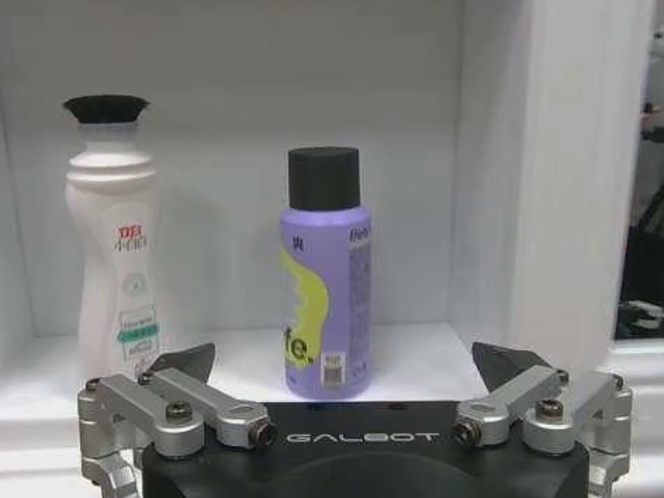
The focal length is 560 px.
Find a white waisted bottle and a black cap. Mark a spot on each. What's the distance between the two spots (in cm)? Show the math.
White waisted bottle: pixel (111, 177), depth ≈ 24.1 cm
Black cap: pixel (324, 176), depth ≈ 26.3 cm
Gap in the image plane ≈ 9.3 cm
Depth gap = 26.3 - 24.1 = 2.2 cm
Total distance = √(gap in the image plane² + depth gap²) = √(9.3² + 2.2²) = 9.6 cm
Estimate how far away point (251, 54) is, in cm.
31.0
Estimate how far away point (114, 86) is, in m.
0.312
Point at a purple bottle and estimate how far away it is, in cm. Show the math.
Pixel: (324, 227)
Opposite edges: (290, 273), (369, 273)
Apparent size = 369 - 290 = 79 px
Physical size ≈ 3.9 cm
Depth = focal length × physical size / apparent size = 560 × 3.9 / 79 = 27.6 cm
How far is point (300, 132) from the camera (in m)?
0.322
